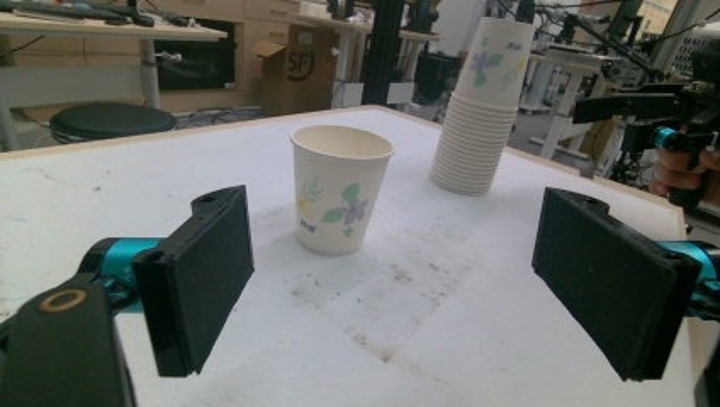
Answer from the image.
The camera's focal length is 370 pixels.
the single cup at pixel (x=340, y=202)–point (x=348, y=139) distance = 6.4 centimetres
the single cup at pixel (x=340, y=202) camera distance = 24.8 centimetres
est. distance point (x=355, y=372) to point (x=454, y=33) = 414.7 centimetres
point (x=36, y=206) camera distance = 27.1 centimetres
